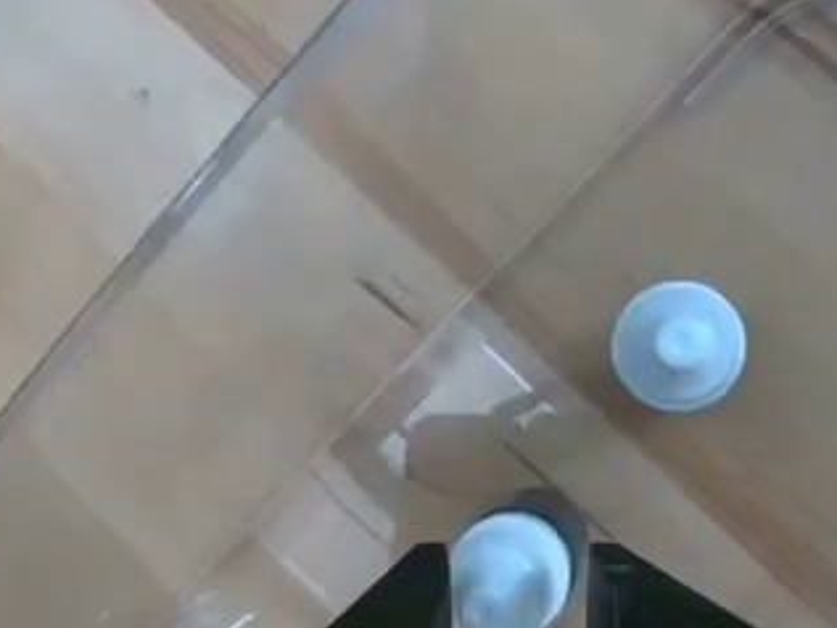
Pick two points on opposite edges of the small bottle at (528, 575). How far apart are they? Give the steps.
Real span ≈ 1.7 cm
Opposite edges: (475, 522), (561, 608)
Span in pixels = √((561 − 475)² + (608 − 522)²) = 122 px
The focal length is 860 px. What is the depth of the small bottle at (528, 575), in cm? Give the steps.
Distance from the camera = focal length × real span ÷ span in pixels = 860 × 1.7 ÷ 122 = 12.0 cm
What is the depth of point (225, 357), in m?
0.172
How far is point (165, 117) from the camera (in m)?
0.170
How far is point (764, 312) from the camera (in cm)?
14.7
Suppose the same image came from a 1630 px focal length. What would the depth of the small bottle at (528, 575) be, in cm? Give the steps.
Distance from the camera = focal length × real span ÷ span in pixels = 1630 × 1.7 ÷ 122 = 22.7 cm
